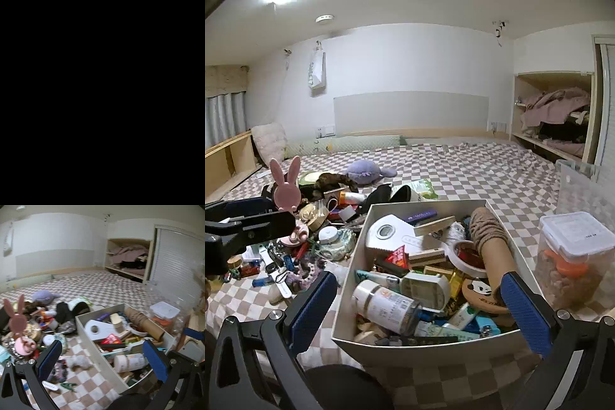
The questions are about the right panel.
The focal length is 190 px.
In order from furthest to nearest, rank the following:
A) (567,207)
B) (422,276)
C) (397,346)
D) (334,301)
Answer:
1. (567,207)
2. (334,301)
3. (422,276)
4. (397,346)

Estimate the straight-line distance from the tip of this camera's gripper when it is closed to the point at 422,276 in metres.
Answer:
0.103

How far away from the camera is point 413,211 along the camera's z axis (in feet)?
1.367

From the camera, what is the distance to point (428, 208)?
0.414 m

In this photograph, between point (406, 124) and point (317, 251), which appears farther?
point (406, 124)

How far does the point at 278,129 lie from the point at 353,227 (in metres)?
1.270

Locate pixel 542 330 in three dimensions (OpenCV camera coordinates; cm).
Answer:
(5.5, 5.2, 5.4)

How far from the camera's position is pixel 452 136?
4.528 feet

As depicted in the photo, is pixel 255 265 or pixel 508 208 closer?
pixel 255 265

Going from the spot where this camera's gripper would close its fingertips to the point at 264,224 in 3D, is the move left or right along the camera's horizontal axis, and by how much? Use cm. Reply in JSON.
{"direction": "left", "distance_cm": 10.7}

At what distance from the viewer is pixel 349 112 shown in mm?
1234

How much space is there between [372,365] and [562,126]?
145.5 cm

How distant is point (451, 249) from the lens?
11.13 inches

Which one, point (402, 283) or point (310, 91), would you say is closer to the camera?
point (402, 283)

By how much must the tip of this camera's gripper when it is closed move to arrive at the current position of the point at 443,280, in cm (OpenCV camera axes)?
(3.0, 4.2, 8.3)

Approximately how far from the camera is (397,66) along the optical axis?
109.4cm

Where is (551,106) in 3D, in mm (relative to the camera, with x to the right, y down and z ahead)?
(846, -620, 835)

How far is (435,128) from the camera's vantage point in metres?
1.343

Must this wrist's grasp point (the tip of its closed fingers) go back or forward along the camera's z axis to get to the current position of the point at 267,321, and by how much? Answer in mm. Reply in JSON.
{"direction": "back", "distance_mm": 72}

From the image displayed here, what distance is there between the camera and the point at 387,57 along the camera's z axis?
105.3 centimetres

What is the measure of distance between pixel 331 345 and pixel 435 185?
2.056 ft

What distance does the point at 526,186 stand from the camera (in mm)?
700

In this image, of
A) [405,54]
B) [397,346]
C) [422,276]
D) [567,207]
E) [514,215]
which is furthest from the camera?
[405,54]

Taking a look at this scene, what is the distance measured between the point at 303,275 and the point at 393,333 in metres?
0.255

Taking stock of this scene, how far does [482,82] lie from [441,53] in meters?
0.362

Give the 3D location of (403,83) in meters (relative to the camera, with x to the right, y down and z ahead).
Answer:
(-0.052, -0.845, 1.163)

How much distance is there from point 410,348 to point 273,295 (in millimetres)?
320
